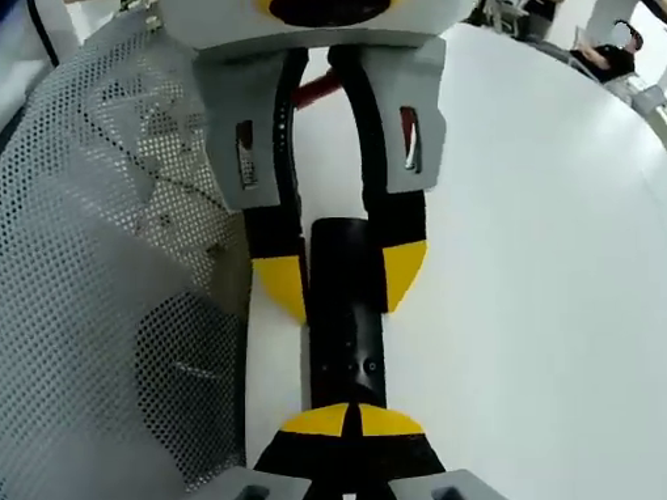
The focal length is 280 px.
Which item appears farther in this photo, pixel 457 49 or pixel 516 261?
pixel 457 49

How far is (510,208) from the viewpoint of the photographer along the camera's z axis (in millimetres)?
186

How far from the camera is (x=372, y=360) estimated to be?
5.27 inches

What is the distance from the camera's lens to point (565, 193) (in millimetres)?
197

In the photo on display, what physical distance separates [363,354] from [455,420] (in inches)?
2.68

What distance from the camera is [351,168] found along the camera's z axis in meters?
0.20

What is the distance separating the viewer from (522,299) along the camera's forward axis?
0.502 feet

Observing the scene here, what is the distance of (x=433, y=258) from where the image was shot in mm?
167

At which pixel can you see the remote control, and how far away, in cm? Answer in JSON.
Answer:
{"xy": [345, 327], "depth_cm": 14.0}

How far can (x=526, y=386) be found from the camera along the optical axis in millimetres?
127

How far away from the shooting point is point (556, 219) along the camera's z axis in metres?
0.18

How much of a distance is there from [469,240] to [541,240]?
0.07 meters

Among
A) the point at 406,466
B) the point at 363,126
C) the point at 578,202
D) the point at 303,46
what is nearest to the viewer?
the point at 406,466

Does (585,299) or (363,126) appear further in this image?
(585,299)

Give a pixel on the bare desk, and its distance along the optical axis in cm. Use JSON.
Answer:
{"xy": [557, 301], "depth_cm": 15.1}

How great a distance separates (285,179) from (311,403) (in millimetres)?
109

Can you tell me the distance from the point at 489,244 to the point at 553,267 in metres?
0.06

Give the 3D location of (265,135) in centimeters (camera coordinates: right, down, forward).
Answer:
(-2.6, -4.3, 9.5)

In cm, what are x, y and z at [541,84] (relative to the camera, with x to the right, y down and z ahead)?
(34.9, -29.9, 31.2)
